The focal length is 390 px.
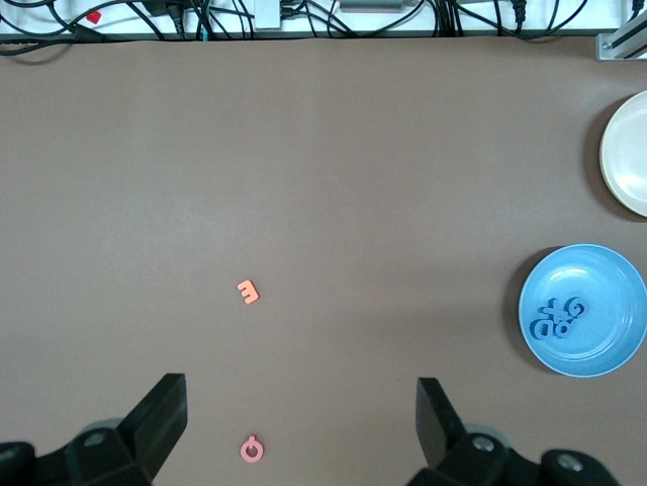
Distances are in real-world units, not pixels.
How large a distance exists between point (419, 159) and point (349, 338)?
0.961ft

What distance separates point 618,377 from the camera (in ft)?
1.990

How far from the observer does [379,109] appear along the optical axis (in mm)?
599

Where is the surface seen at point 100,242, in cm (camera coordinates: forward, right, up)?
(58.5, -34.0, 0.7)

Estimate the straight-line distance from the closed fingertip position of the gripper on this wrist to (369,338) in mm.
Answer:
444

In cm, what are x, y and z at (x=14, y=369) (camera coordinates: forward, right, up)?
(58.0, -46.6, -18.1)

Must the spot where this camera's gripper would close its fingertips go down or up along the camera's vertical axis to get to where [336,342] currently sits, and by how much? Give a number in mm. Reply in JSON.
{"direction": "down", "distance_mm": 82}

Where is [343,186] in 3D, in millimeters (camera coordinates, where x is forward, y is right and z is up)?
(596, 25, 92)

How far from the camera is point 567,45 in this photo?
1.998 feet

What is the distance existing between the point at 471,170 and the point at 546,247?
6.58 inches

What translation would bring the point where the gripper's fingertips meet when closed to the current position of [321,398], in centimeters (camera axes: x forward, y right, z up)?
(42.8, 0.3, -16.6)

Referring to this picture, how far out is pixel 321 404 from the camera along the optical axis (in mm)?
592

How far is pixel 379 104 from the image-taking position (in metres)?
0.599

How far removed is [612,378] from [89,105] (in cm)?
90.6

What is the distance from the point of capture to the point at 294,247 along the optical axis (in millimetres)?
593

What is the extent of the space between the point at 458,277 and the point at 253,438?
394 mm

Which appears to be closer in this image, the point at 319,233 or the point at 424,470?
the point at 424,470

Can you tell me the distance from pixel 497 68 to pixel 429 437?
62.9cm

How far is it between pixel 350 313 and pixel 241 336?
168 mm

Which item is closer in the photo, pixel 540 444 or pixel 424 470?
pixel 424 470

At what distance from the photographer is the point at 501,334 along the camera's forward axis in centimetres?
60.2

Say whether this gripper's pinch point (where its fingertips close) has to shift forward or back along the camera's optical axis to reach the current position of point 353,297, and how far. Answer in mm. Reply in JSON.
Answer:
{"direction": "forward", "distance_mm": 430}

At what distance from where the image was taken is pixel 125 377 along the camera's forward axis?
0.584 metres

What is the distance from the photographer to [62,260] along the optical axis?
0.583 metres
